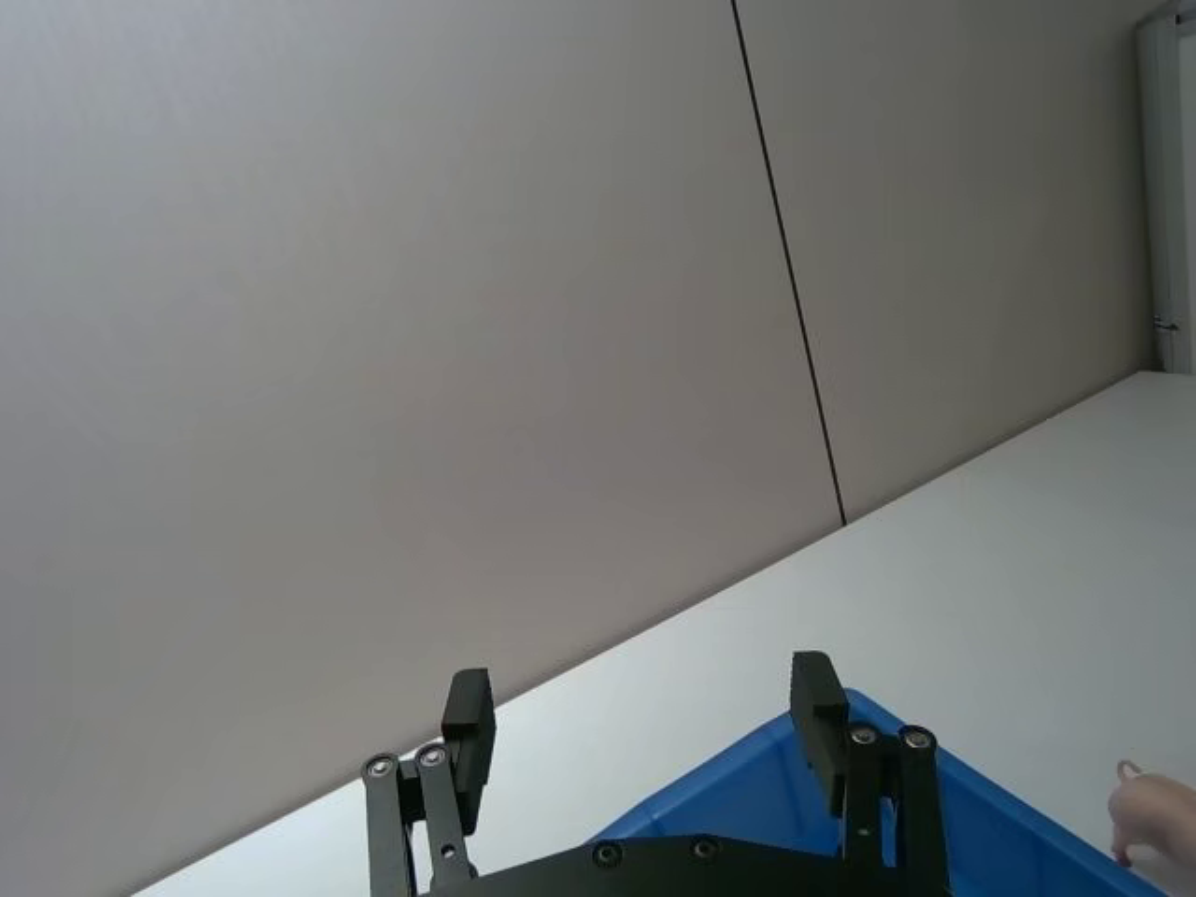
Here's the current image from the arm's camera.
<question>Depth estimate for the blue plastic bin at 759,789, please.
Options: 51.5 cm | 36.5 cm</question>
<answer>36.5 cm</answer>
